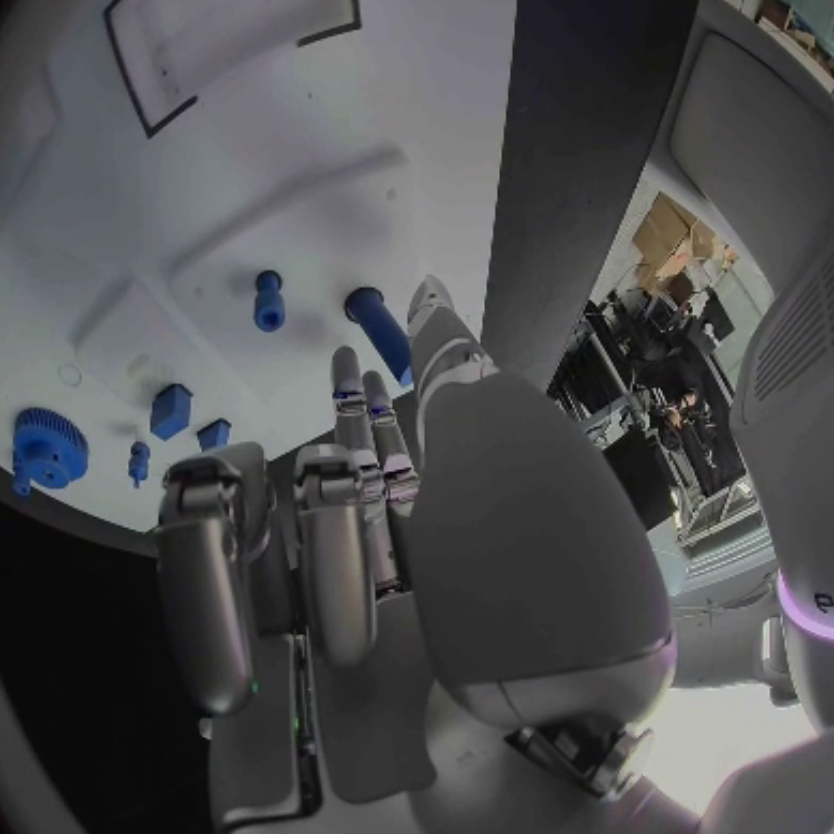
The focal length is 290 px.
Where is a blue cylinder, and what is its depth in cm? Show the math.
Location: (269, 311)
Edge pixels: (269, 271), (269, 331)
Apparent size = 331 - 271 = 60 px
True size ≈ 2.3 cm
Distance = focal length · true size / apparent size = 290 · 2.3 / 60 = 11.1 cm
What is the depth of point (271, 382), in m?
0.158
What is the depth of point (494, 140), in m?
0.113
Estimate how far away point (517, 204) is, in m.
0.154
